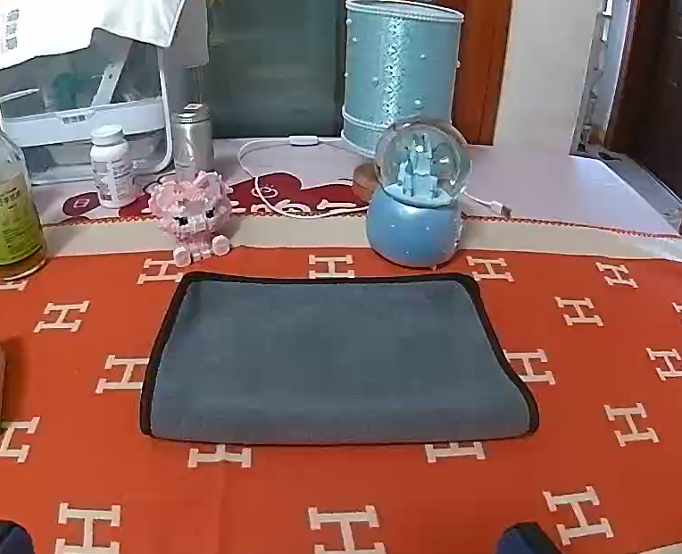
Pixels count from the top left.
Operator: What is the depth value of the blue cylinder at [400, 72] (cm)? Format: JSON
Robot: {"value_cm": 58.3}
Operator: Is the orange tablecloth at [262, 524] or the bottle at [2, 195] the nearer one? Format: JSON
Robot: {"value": "orange tablecloth"}
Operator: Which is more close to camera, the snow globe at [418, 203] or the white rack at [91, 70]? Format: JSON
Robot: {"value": "snow globe"}
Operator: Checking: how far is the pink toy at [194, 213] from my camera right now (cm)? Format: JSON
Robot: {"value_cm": 54.0}
